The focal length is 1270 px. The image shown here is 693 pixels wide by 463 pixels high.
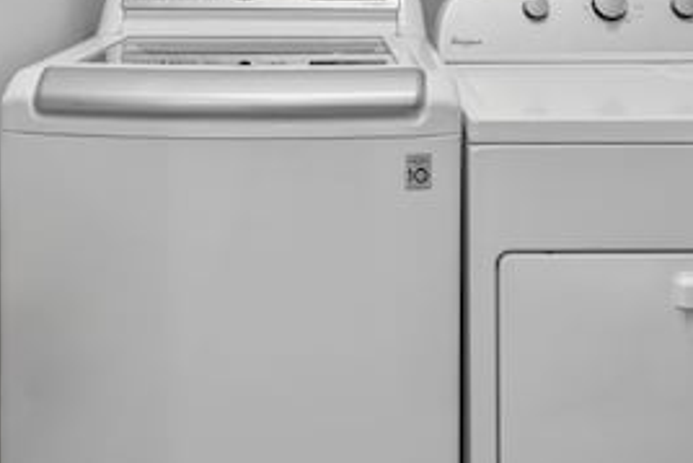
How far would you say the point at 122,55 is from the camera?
2023 mm

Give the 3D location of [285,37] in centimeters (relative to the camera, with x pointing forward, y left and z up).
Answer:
(218, 10, 33)

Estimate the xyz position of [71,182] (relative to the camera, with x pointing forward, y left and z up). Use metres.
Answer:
(1.60, 0.34, 0.06)

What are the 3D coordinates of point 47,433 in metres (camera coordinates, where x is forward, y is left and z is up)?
(1.65, 0.37, -0.25)

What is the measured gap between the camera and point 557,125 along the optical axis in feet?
5.07

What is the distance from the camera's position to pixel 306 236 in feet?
5.19

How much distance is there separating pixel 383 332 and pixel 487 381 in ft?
0.47

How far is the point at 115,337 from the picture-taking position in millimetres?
1619

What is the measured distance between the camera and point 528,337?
157cm

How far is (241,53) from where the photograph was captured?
2.07 m

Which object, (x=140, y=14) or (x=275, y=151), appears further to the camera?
(x=140, y=14)

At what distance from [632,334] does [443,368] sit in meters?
0.24

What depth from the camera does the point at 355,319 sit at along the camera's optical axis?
1.59 m

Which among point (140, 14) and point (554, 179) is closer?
point (554, 179)

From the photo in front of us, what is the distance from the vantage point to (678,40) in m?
2.20

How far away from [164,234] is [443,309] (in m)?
0.36

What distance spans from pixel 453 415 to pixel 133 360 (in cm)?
41

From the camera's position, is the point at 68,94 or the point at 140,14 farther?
the point at 140,14

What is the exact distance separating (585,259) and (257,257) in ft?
1.33

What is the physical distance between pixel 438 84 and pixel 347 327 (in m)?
0.33

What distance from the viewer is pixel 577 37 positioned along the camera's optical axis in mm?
2213
